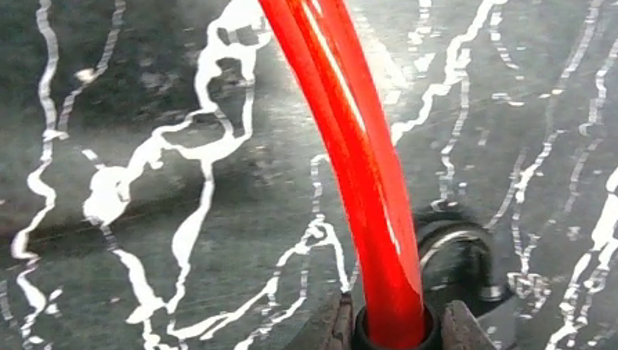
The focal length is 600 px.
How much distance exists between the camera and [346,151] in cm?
10.1

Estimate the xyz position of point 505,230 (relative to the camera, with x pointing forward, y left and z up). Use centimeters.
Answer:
(25.3, -8.6, -2.4)

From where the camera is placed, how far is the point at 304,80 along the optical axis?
99mm

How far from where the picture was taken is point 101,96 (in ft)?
0.588

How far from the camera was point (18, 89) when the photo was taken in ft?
0.568

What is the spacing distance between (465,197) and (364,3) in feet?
0.298

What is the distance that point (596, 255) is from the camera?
28.1 cm

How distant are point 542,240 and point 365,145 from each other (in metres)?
0.192

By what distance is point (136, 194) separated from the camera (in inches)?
7.74

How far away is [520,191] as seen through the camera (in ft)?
0.800

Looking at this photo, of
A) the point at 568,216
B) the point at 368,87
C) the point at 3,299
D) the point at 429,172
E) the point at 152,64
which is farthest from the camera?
the point at 568,216

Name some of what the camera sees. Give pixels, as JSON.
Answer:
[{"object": "red cable", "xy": [315, 54]}]

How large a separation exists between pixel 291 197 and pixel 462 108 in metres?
0.069

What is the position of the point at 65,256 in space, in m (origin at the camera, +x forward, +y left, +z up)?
(0.200, 0.075, -0.026)

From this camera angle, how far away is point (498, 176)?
0.775 ft

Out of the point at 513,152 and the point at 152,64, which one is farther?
the point at 513,152

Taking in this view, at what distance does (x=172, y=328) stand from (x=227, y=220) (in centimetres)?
4.9

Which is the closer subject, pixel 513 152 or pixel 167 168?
pixel 167 168
